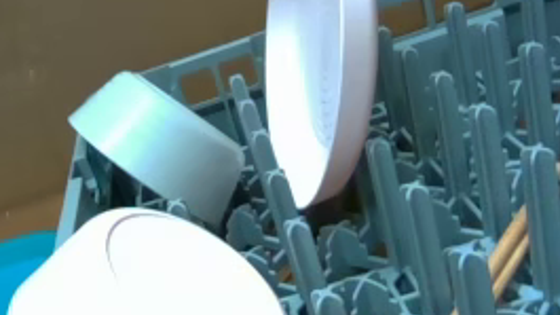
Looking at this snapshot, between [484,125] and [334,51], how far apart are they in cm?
10.5

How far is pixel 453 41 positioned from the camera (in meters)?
0.518

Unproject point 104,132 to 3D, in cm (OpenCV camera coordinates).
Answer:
(-10.2, -1.5, 38.9)

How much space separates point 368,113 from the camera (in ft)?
1.121

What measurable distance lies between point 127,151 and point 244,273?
0.405ft

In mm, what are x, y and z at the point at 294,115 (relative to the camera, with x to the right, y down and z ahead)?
(8, -28, 468)

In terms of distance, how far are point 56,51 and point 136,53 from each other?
0.070 meters

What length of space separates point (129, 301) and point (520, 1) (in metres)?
0.424

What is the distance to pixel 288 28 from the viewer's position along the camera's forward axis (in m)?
0.481

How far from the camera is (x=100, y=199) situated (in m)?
0.397

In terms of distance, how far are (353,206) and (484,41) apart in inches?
6.58

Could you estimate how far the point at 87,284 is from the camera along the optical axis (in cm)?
23.8

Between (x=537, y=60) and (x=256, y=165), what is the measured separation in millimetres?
183

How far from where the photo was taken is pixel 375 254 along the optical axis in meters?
0.415

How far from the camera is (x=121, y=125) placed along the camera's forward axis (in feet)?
1.277

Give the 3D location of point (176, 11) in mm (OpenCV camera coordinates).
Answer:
(-89, -123, 577)

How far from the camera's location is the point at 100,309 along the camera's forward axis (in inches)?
9.12

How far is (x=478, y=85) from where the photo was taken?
1.738ft
